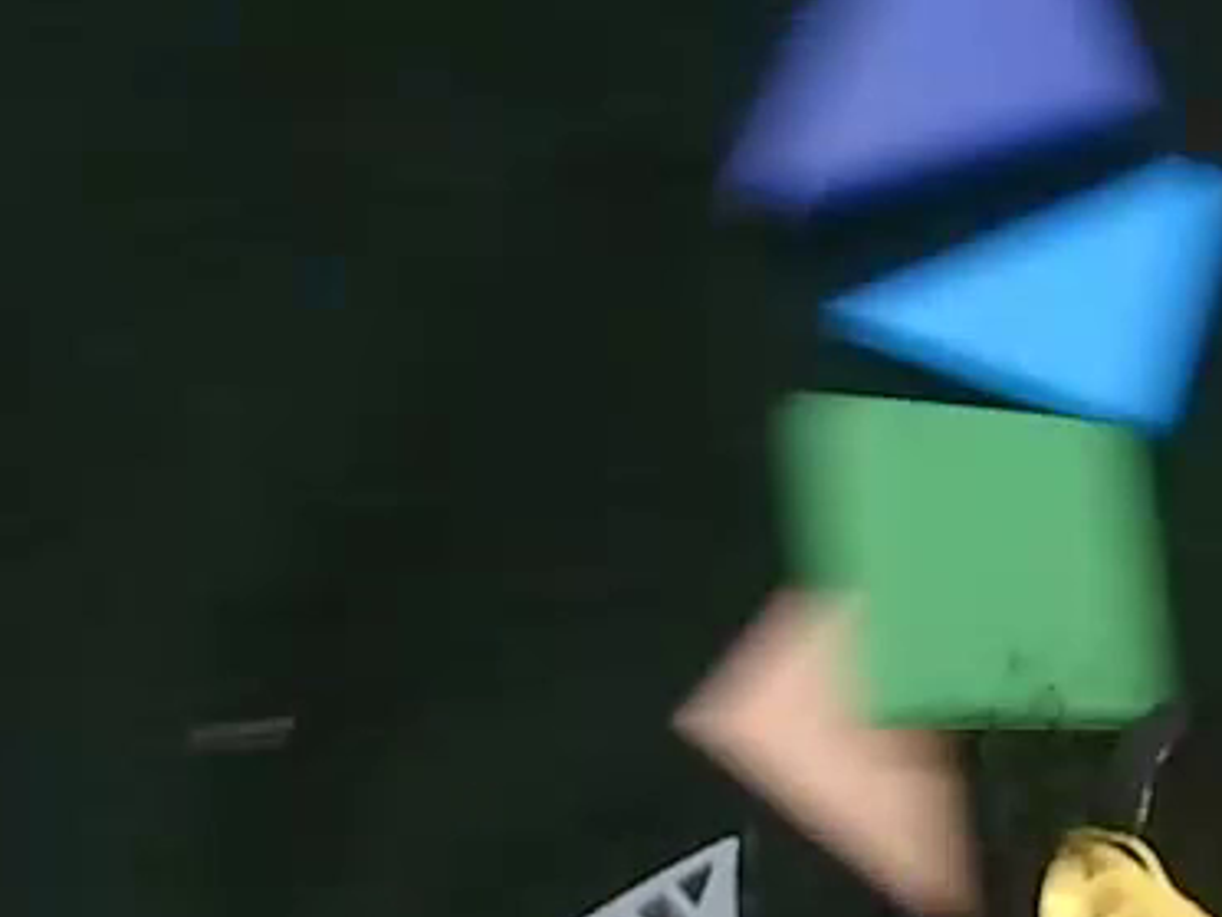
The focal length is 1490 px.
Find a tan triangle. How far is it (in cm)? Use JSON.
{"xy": [875, 793], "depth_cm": 17.5}
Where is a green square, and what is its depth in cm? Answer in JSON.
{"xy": [990, 547], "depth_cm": 17.3}
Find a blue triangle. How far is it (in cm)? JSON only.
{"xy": [1072, 313], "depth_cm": 18.5}
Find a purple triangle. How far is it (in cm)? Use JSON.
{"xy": [960, 34], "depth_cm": 19.2}
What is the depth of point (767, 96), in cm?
19.0
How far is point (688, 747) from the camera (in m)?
0.17
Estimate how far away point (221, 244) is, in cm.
18.4
